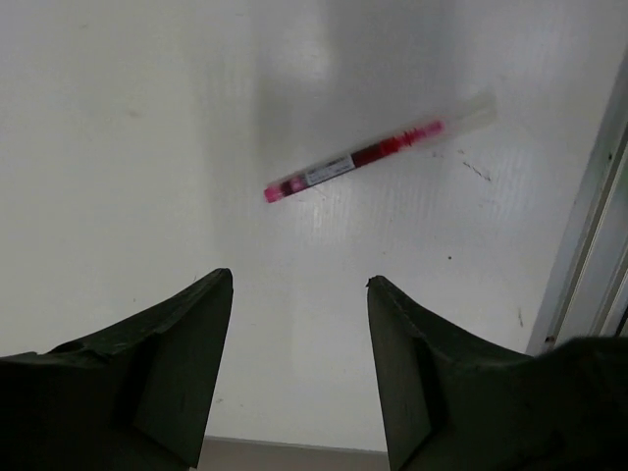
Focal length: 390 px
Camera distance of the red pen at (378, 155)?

224 millimetres

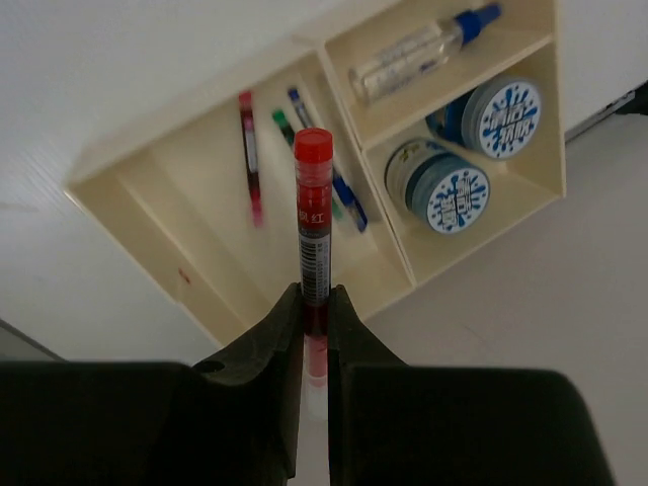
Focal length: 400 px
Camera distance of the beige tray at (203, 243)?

339 millimetres

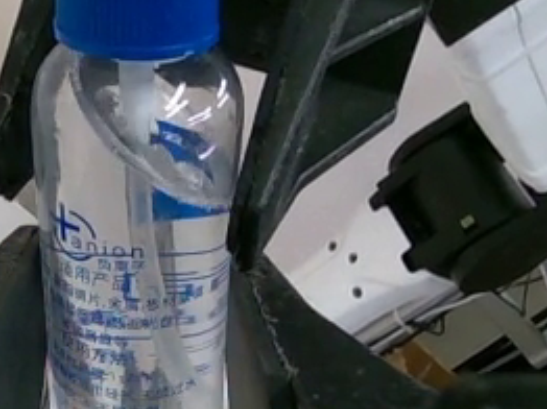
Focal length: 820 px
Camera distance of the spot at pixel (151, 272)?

120 millimetres

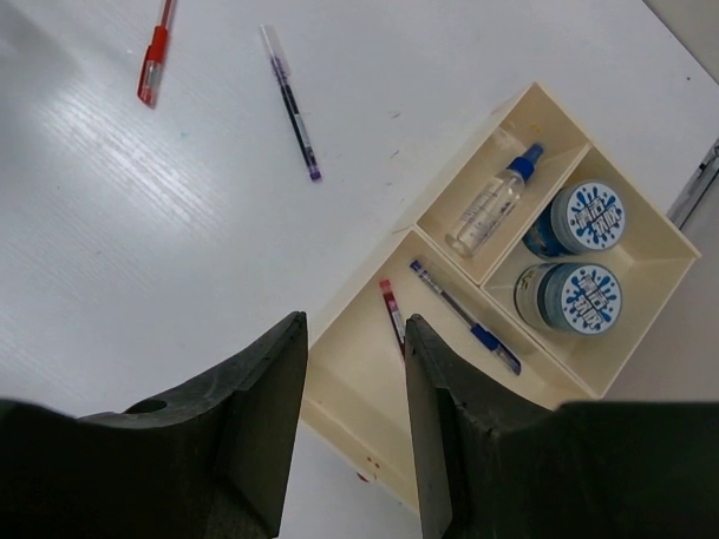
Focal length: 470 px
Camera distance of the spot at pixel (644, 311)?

410 millimetres

